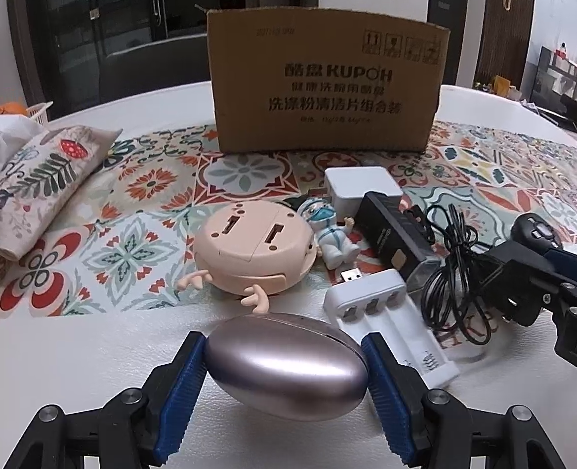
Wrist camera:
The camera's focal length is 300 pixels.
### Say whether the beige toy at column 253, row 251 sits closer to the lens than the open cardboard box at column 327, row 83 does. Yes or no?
yes

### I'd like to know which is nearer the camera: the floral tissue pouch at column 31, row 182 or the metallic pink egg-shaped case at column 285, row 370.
metallic pink egg-shaped case

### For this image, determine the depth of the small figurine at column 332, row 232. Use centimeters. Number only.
18.8

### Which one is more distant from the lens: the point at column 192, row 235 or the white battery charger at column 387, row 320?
point at column 192, row 235

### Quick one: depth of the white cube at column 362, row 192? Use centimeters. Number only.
21.4

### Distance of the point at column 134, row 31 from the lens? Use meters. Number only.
1.176

